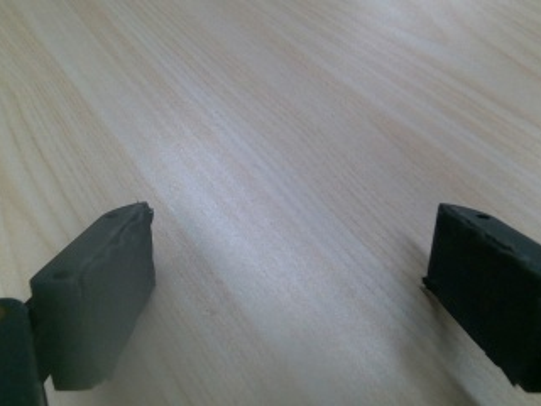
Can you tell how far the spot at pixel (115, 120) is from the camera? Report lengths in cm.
13.0
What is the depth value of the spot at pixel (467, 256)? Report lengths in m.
0.074
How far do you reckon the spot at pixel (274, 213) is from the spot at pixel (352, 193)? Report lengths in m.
0.026
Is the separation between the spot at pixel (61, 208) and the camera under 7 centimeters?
No.
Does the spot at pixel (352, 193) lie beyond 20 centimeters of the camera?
No.
